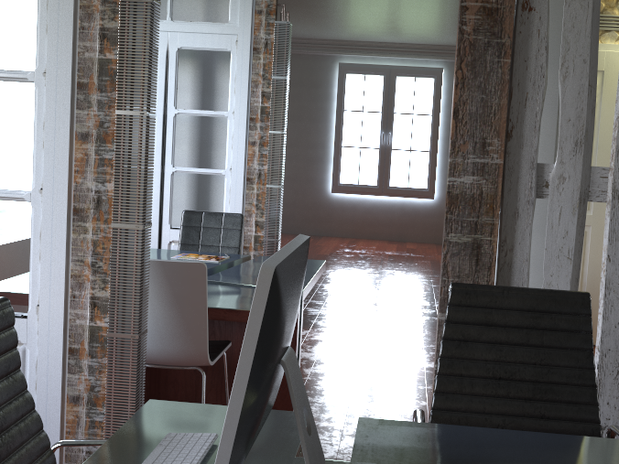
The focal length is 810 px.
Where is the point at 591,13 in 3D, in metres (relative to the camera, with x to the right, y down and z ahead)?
(0.93, -0.72, 2.60)

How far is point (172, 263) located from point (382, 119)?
9297 mm

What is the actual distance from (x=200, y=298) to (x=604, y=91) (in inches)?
155

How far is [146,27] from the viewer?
9.32ft

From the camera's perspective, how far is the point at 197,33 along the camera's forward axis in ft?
19.6

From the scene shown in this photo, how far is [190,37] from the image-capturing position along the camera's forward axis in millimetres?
5976

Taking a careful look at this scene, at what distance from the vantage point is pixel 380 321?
6.64 m

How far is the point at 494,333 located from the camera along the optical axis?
7.87 ft

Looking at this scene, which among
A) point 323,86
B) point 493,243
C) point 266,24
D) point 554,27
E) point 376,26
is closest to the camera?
point 493,243

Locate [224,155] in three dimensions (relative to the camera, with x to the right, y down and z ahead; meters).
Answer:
(-0.66, -0.61, 6.39)

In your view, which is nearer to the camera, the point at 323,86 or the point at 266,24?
the point at 266,24

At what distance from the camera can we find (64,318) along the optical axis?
300 cm

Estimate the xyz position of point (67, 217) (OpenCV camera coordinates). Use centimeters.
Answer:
(-87, -5, 296)

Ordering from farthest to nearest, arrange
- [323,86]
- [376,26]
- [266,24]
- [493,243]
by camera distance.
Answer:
[323,86] → [376,26] → [266,24] → [493,243]

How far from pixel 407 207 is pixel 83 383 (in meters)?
9.76

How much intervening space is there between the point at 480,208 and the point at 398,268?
6.99 m

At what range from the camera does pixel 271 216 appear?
5992mm

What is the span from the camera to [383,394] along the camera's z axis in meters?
4.69

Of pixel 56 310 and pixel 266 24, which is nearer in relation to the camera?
pixel 56 310

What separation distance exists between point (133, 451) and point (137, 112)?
55.6 inches

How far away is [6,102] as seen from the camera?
2.97 m

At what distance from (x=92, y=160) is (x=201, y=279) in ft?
2.21

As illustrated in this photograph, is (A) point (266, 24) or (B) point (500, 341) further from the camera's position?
(A) point (266, 24)
